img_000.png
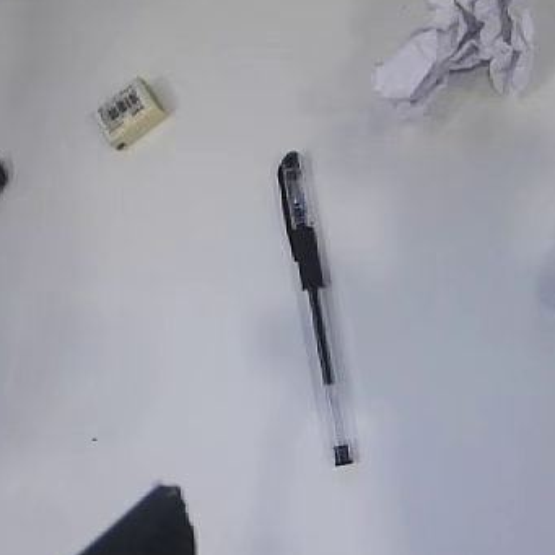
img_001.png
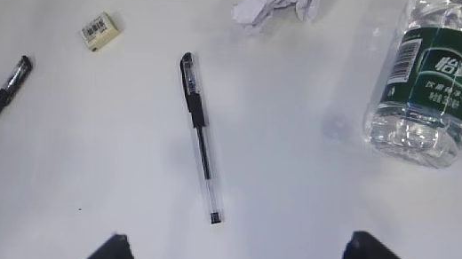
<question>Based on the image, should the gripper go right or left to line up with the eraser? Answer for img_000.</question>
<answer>left</answer>
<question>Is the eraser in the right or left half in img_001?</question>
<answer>left</answer>
